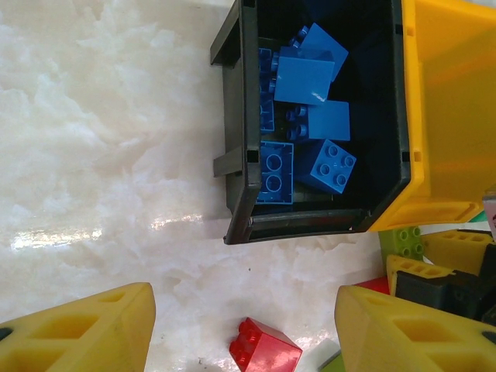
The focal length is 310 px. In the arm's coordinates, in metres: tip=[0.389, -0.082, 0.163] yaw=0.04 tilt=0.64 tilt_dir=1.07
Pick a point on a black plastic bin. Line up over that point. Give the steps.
Black plastic bin: pixel (366, 26)
Going straight down, the gripper lands at: (174, 249)
Error right in the image ≈ 0.130 m
Error up in the image ≈ 0.170 m
Image right, in the arm's axes = (cos(yaw), sin(yaw)) = (cos(0.04), sin(0.04)) = (0.999, 0.040)
Image up, in the arm's axes = (-sin(yaw), cos(yaw)) = (-0.040, 0.999)
Move = error right · image right + error up · image up = 0.130 · (0.999, 0.040) + 0.170 · (-0.040, 0.999) = (0.123, 0.175) m
Goal = tip + move = (0.389, -0.082) + (0.123, 0.175) = (0.512, 0.093) m
Distance to move = √(0.123² + 0.175²) = 0.214 m
Lined up before moving (within 0.02 m)? 0.214 ≥ 0.02, so no
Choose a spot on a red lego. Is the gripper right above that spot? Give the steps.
Red lego: pixel (262, 349)
Going straight down, the gripper lands at: (174, 249)
Error right in the image ≈ 0.058 m
Error up in the image ≈ -0.070 m
Image right, in the arm's axes = (cos(yaw), sin(yaw)) = (cos(0.04), sin(0.04)) = (0.999, 0.040)
Image up, in the arm's axes = (-sin(yaw), cos(yaw)) = (-0.040, 0.999)
Move = error right · image right + error up · image up = 0.058 · (0.999, 0.040) + (-0.070) · (-0.040, 0.999) = (0.061, -0.068) m
Goal = tip + move = (0.389, -0.082) + (0.061, -0.068) = (0.450, -0.150) m
Distance to move = √(0.061² + (-0.068)²) = 0.091 m
Lined up (within 0.02 m)? 0.091 ≥ 0.02, so no
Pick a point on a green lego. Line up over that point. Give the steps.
Green lego: pixel (401, 242)
Going straight down, the gripper lands at: (174, 249)
Error right in the image ≈ 0.205 m
Error up in the image ≈ 0.002 m
Image right, in the arm's axes = (cos(yaw), sin(yaw)) = (cos(0.04), sin(0.04)) = (0.999, 0.040)
Image up, in the arm's axes = (-sin(yaw), cos(yaw)) = (-0.040, 0.999)
Move = error right · image right + error up · image up = 0.205 · (0.999, 0.040) + 0.002 · (-0.040, 0.999) = (0.205, 0.010) m
Goal = tip + move = (0.389, -0.082) + (0.205, 0.010) = (0.594, -0.072) m
Distance to move = √(0.205² + 0.010²) = 0.205 m
Lined up before moving (within 0.02 m)? 0.205 ≥ 0.02, so no
